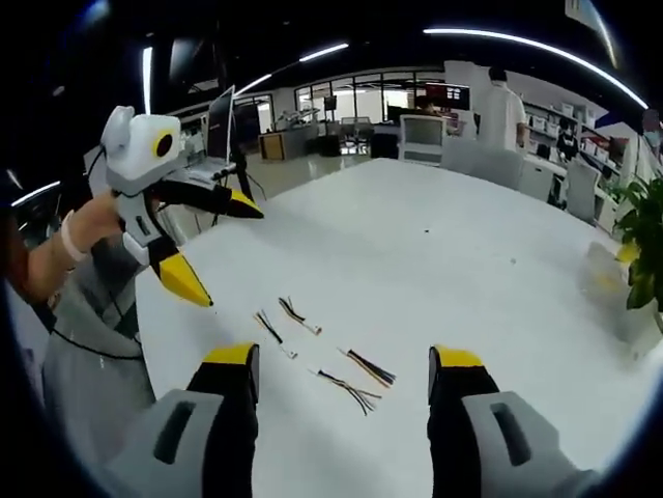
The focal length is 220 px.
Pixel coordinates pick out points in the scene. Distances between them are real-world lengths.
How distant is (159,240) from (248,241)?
0.361m

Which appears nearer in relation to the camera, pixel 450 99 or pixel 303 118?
pixel 450 99

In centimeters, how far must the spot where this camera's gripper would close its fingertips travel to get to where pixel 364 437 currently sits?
13.6

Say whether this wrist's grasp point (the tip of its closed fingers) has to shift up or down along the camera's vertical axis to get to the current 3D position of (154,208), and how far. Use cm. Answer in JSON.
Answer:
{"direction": "up", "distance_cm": 10.2}

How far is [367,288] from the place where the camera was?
339mm

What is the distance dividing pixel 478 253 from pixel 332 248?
0.302 metres

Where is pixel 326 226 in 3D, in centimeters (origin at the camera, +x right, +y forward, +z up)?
(-3.0, 50.6, 6.2)

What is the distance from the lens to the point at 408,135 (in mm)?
1938

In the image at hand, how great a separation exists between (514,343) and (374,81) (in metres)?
6.211

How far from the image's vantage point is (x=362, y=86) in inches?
179.12

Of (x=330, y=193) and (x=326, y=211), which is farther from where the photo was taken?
(x=330, y=193)

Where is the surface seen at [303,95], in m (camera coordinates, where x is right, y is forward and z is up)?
(-1.082, 5.184, 4.647)

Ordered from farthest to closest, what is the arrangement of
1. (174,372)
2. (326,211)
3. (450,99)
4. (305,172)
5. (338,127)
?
1. (338,127)
2. (305,172)
3. (450,99)
4. (326,211)
5. (174,372)

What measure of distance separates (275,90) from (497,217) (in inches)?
266.34

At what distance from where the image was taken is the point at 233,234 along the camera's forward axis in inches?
20.38

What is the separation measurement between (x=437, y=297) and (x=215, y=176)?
1.971ft

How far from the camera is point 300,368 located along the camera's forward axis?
9.29 inches

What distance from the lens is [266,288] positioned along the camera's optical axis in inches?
13.93

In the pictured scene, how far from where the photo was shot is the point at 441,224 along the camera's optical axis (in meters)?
0.482

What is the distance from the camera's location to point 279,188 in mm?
3120

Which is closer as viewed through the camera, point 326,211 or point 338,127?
point 326,211

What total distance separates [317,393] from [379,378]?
0.073 metres

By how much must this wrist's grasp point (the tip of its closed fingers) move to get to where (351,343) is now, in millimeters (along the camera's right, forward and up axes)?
(4, 133, -59)

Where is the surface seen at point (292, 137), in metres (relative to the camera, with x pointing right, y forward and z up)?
(-1.078, 4.444, 2.659)

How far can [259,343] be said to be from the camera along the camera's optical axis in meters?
0.266

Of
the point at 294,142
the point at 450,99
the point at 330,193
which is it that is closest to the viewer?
the point at 330,193

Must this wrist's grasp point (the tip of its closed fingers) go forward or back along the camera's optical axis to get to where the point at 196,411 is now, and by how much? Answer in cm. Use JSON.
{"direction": "back", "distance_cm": 8.3}
